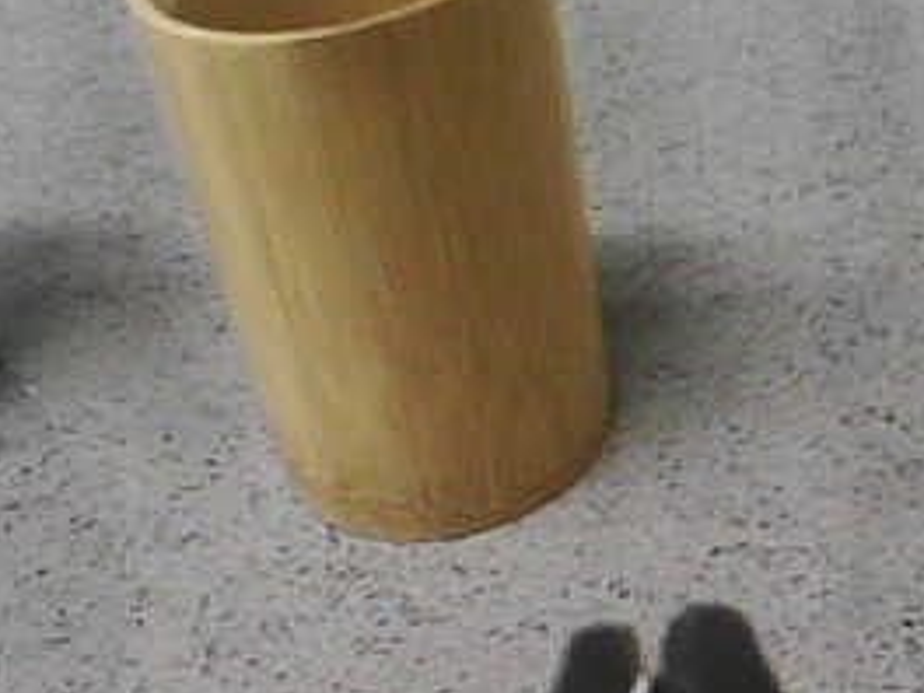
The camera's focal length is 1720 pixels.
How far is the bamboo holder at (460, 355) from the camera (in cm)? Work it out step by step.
Actual size ≈ 7.5 cm
Edges: (209, 226), (579, 169)
Size in the image = √((579 − 209)² + (226 − 169)²) = 374 px
Distance = focal length × actual size ÷ size in the image = 1720 × 7.5 ÷ 374 = 34.5 cm
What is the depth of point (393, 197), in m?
0.327
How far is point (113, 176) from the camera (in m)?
0.524
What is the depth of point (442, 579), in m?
0.373
